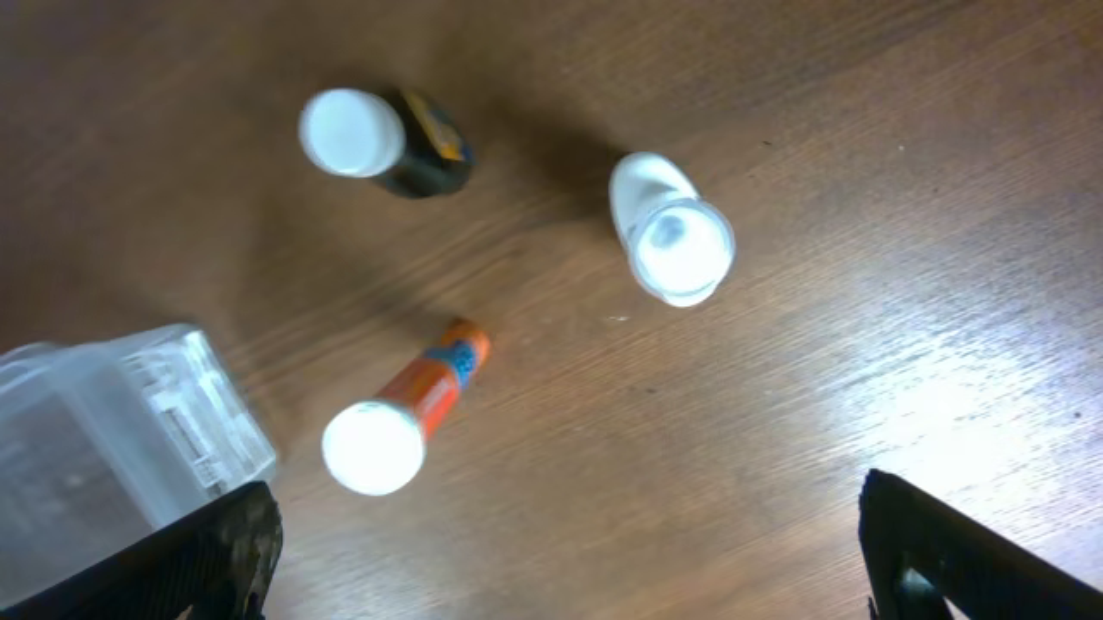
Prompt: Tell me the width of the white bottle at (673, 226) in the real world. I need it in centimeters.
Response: ~2.8 cm.

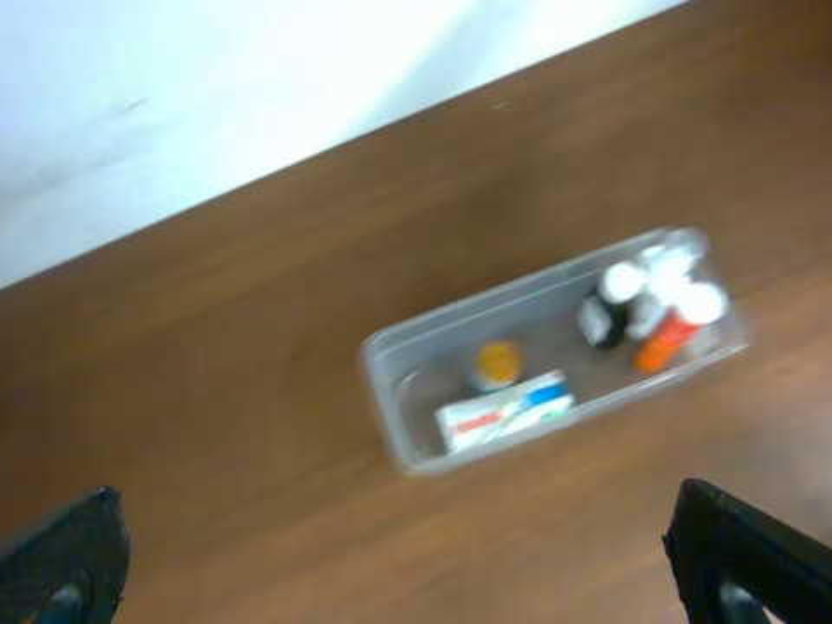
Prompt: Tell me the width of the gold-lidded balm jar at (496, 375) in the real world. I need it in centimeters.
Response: ~4.2 cm.

